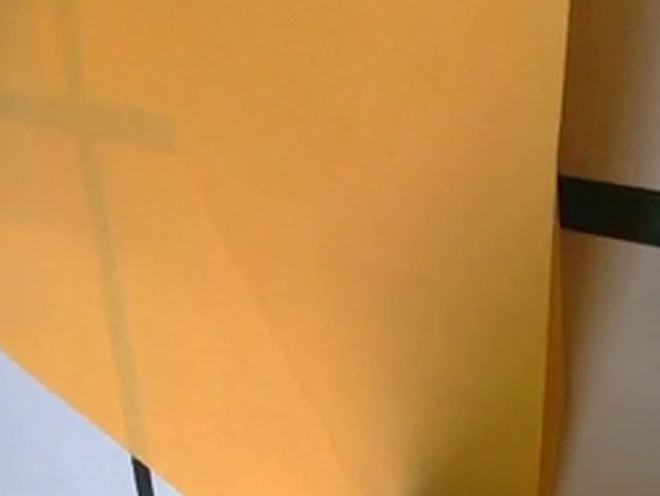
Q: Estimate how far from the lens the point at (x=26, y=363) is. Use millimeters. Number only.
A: 146
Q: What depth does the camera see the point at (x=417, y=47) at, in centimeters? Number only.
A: 7.5
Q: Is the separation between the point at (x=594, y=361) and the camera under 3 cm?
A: No.
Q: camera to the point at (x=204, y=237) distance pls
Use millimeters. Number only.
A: 104
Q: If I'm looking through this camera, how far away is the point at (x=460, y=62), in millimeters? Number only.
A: 73
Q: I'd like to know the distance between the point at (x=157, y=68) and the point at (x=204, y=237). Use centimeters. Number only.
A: 1.7
